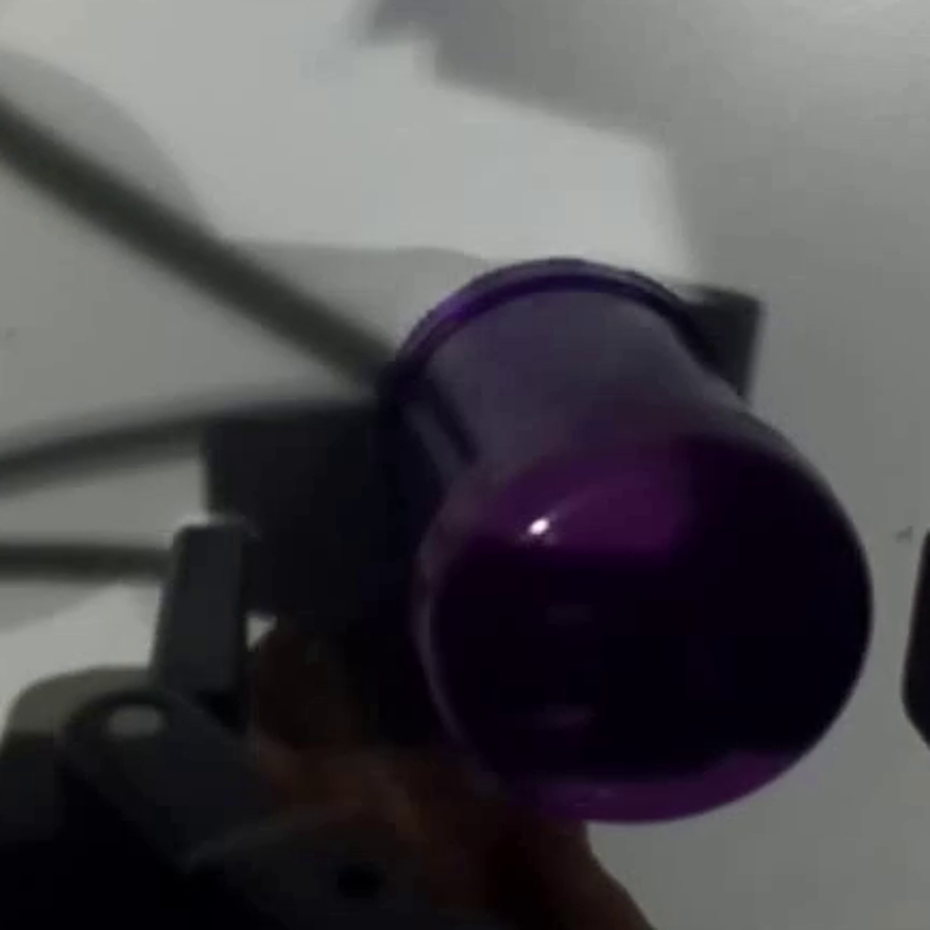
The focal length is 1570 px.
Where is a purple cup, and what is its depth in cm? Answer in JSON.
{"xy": [636, 612], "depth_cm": 15.5}
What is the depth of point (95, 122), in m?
0.19
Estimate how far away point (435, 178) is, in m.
0.20
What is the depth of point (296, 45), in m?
0.19
